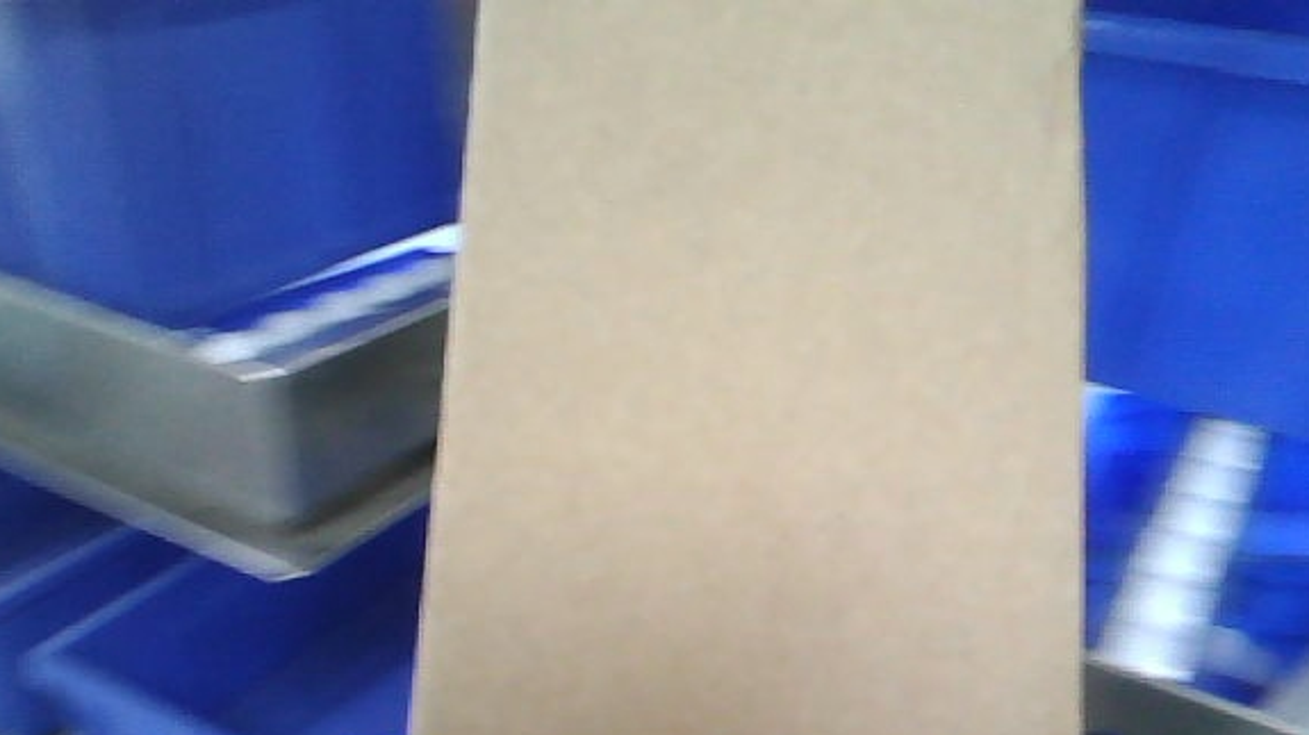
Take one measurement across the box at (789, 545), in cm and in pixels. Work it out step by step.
Actual size ≈ 4.8 cm
Edge pixels: (429, 544), (1080, 547)
Apparent size = sqrt((1080 - 429)^2 + (547 - 544)^2) = 651 px
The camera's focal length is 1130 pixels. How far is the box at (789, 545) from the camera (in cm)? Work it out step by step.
Depth = focal length * actual size / apparent size = 1130 * 4.8 / 651 = 8.3 cm
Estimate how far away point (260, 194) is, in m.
0.577
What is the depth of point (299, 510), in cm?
53.6
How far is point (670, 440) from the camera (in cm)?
8.3
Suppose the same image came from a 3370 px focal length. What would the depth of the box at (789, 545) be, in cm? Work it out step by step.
Depth = focal length * actual size / apparent size = 3370 * 4.8 / 651 = 24.8 cm
